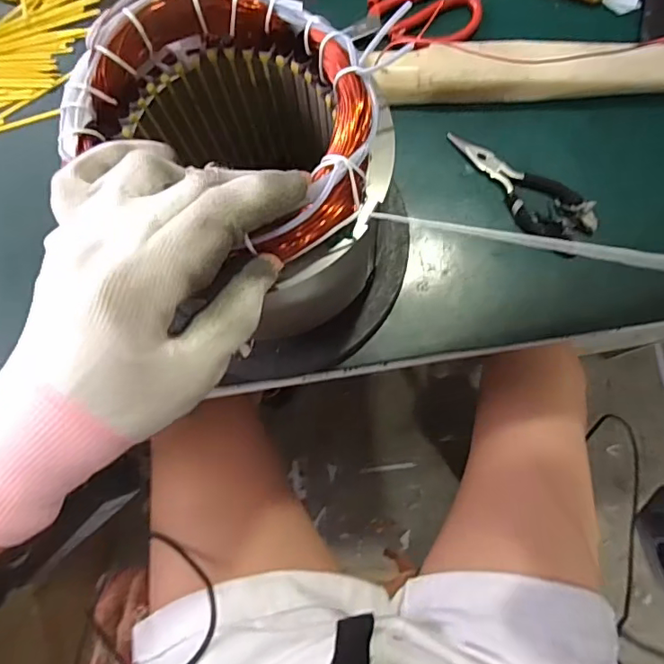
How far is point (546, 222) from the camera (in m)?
0.391
